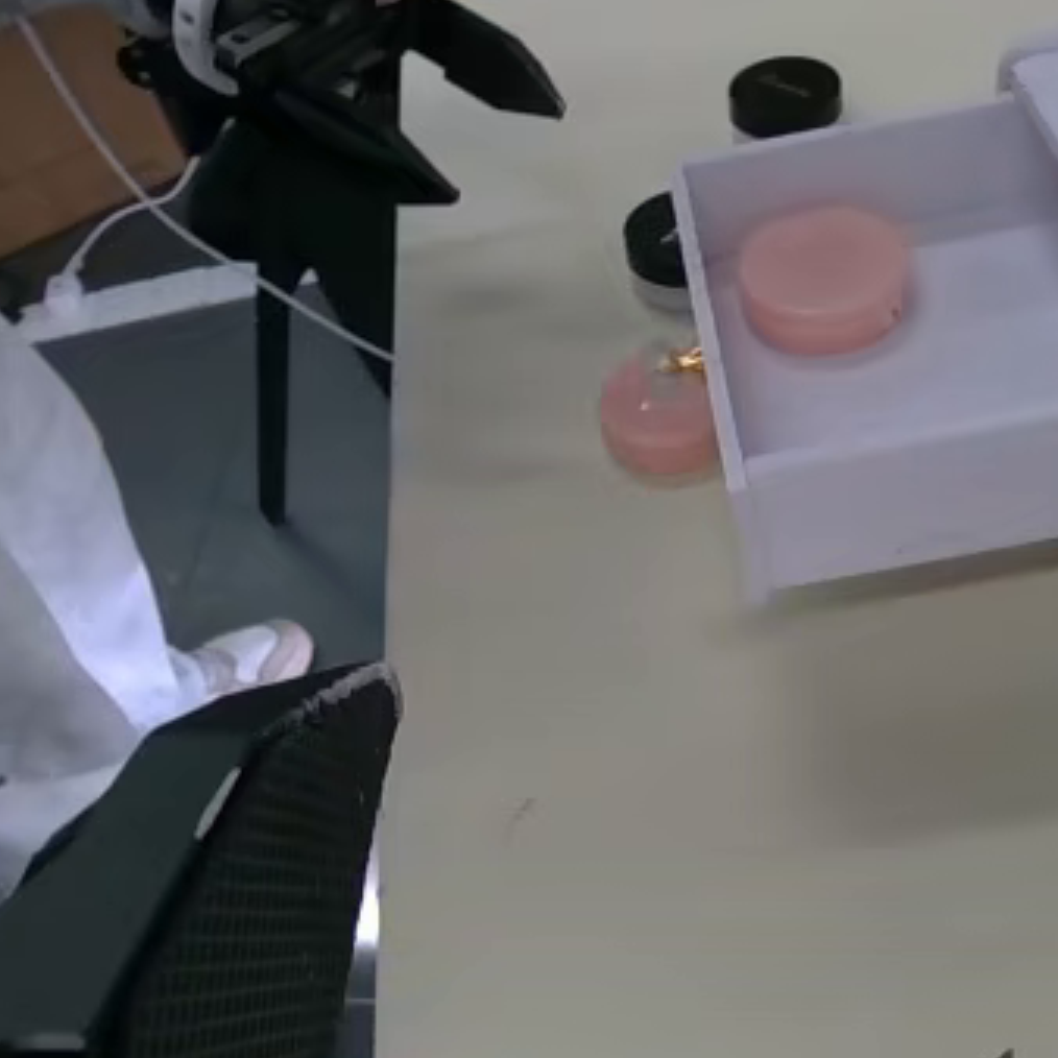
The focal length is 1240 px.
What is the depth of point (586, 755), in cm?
37.5
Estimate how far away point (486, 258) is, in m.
0.53
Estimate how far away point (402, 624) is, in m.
0.41
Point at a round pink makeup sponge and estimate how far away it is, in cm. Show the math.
Location: (821, 270)
Edges: (740, 281), (906, 281)
Size in the image = 906 - 740 = 166 px
Real size: about 5.0 cm
Depth = focal length * real size / size in the image = 1240 * 5.0 / 166 = 37.3 cm
